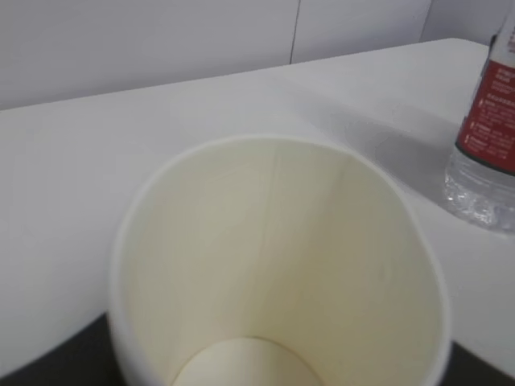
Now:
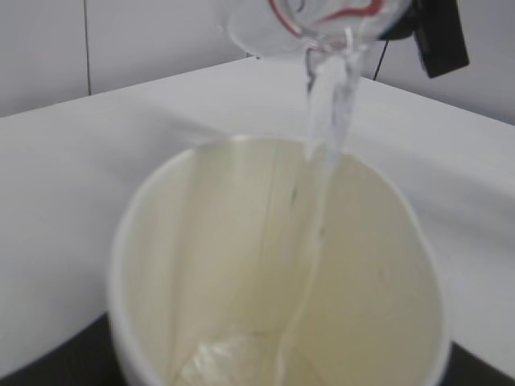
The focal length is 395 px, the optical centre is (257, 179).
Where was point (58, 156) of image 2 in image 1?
[275, 105]
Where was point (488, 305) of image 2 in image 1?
out of view
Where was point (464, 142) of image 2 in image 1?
out of view
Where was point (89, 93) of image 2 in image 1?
[289, 63]
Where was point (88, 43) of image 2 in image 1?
[297, 18]
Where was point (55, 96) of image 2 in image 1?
[265, 62]
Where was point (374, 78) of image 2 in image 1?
out of view
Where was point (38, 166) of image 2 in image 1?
[262, 110]
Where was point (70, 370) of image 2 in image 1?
on the gripper
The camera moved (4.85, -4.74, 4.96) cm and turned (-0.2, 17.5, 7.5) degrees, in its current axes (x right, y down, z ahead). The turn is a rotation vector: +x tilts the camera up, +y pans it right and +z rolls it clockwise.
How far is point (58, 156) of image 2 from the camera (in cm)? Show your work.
In image 1: (275, 105)
Lens distortion: small
With the camera's turn undone = (275, 105) rotated by (0.2, -17.5, -7.5) degrees = (142, 107)
Disparity in x = 142 - 58 = 84 px
Pixels from centre = 142 - 257 = -115 px
Depth = (focal length × move right - pixels from centre × move ahead) / disparity = (395 × 4.85 - (-115) × 4.96) / 84 = (1915.75 - (-570.4)) / 84 = 2486.15 / 84 = 29.6 cm
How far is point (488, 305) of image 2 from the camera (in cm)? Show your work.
In image 1: out of view, so can't triangulate
Estimated depth ≈ 24.5 cm
